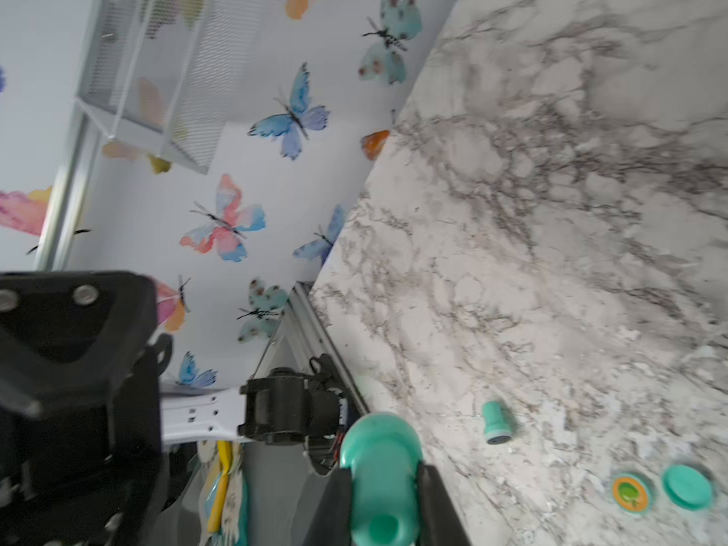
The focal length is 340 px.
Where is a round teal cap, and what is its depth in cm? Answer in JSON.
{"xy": [687, 488], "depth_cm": 23.3}
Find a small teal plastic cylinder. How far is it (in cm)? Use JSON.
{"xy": [380, 452], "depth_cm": 9.3}
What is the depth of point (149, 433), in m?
0.142
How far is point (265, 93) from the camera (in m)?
0.542
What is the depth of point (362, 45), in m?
0.566
